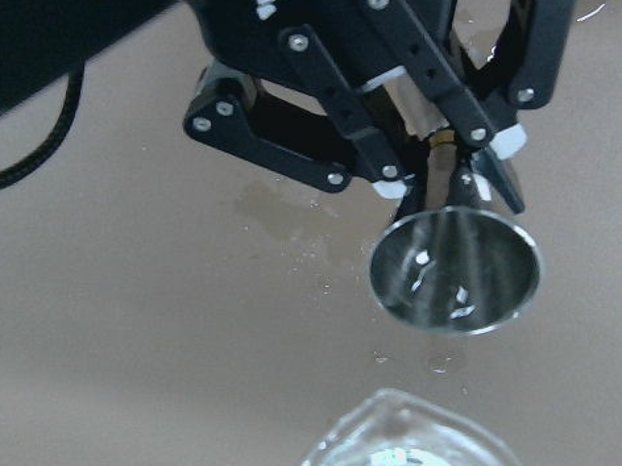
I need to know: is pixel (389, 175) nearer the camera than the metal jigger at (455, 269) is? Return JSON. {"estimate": false}
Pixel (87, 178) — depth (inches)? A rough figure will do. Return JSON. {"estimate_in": 17}
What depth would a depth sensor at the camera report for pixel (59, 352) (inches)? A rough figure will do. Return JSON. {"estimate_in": 20}
